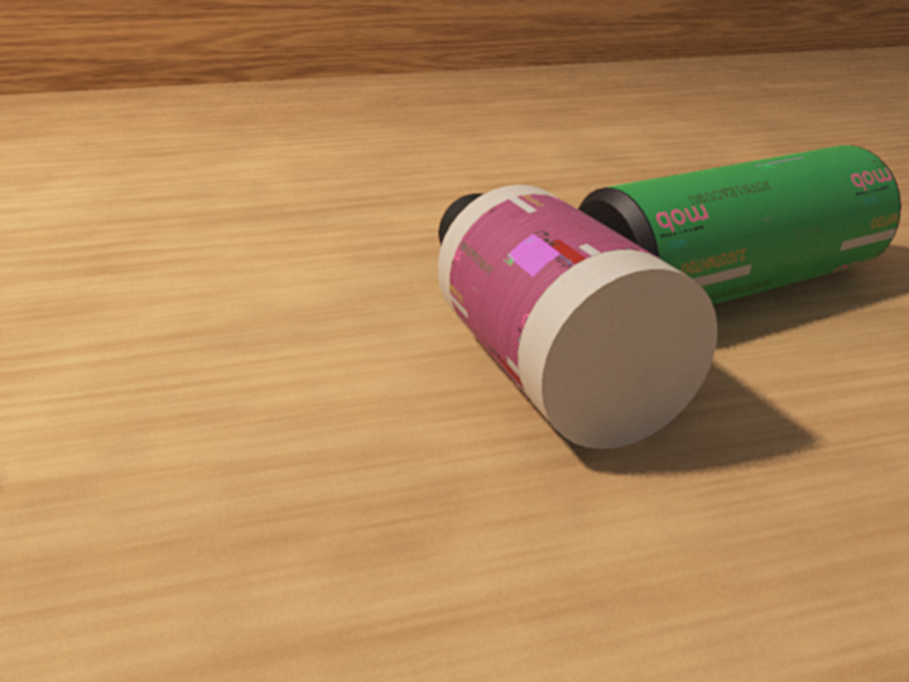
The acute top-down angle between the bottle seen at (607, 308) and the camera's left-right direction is 69 deg.
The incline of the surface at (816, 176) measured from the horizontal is 31 deg.
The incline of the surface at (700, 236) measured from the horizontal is 61 deg.
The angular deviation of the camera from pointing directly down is 62 deg.
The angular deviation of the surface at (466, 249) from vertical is 31 deg.
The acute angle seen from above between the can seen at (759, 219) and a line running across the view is 27 deg.
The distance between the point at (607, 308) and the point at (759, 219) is 11 cm.
